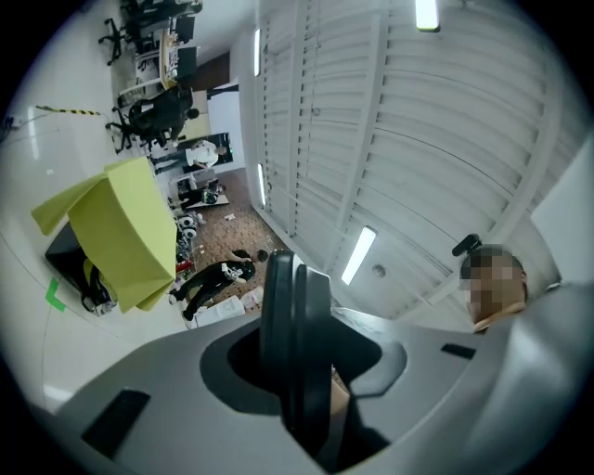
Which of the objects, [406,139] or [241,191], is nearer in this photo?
[406,139]

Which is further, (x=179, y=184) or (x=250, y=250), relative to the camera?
(x=179, y=184)

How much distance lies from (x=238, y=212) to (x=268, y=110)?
3.384 m

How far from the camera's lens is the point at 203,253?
3471 mm

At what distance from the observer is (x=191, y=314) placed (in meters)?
1.653

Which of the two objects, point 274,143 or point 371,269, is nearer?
point 371,269

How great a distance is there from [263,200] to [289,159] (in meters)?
1.727

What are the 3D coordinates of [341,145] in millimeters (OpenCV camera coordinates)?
(630, -1407, 1820)

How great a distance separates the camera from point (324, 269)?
318.8cm

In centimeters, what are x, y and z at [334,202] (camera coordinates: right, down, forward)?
(64.1, -65.7, 242.9)

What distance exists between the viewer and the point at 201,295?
1749 mm

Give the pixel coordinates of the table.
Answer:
(128, 227)

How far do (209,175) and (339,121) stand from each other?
785.7 centimetres

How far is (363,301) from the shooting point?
2724 millimetres

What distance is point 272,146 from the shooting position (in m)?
3.265

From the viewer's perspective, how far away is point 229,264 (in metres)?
1.901

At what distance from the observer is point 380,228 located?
1.866 metres

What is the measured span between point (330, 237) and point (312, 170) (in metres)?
1.425
